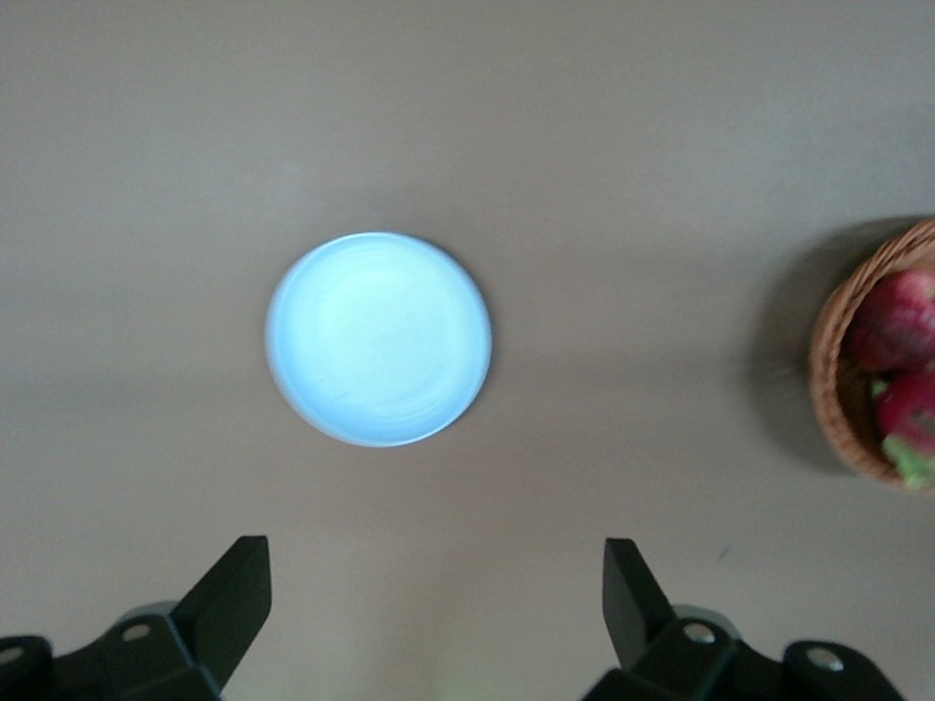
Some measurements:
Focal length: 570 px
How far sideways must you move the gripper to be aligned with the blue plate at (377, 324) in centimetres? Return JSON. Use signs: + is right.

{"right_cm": -7.8}

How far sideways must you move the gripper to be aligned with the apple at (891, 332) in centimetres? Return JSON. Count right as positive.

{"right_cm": 33.7}

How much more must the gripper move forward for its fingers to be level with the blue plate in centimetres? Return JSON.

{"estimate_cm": 37.0}

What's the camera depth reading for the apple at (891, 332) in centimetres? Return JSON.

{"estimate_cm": 43.7}

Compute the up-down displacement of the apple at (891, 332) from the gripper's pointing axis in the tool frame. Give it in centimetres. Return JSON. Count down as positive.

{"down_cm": -5.7}

